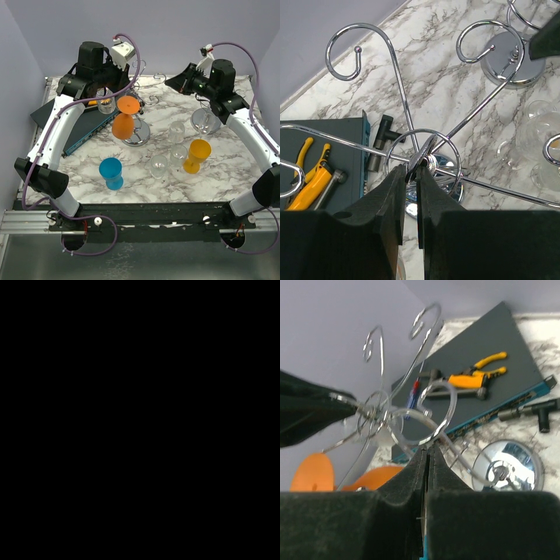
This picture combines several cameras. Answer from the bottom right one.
1. Would you say point 360,472 lies more than 200cm from where the camera is?
A) Yes B) No
B)
2. What's the depth to point 378,349?
A) 76.6cm B) 37.5cm
A)
3. distance from camera to point 502,499?
A) 3.3cm B) 6.4cm
A)
4. What's the distance between point 328,417 and point 415,376?
A) 88.1cm B) 17.5cm C) 51.4cm D) 30.0cm
C)
